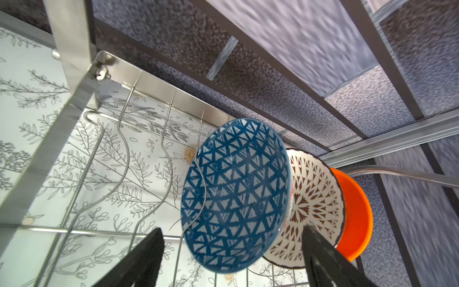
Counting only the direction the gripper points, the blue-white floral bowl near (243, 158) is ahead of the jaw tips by 9.1 centimeters.
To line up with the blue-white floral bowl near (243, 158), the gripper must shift right.
